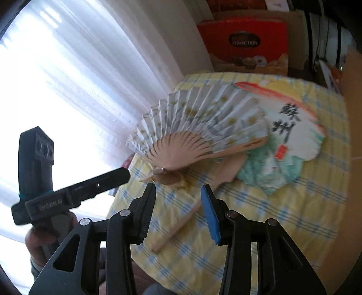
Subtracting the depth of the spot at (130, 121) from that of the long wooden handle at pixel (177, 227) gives -24.4 cm.
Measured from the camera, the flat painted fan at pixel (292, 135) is 13.8 cm away.
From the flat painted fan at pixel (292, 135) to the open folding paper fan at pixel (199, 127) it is 13.5 cm.
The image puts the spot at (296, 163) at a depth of 12.4 cm.
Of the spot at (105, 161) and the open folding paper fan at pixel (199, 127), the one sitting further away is the spot at (105, 161).
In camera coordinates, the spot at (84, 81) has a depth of 25.0 cm.
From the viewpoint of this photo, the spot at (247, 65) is 42.0 cm away.
